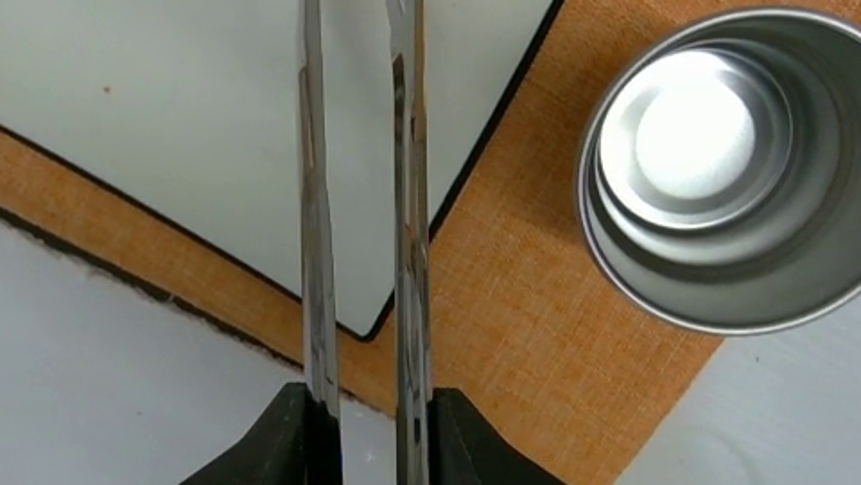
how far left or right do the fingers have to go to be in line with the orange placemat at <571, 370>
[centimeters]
7.2 cm to the right
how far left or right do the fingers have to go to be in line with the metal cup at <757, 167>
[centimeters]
12.5 cm to the right
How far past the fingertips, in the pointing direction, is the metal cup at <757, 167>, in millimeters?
98 mm
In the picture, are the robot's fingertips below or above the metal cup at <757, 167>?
below
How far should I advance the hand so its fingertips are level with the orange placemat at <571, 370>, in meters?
0.068 m
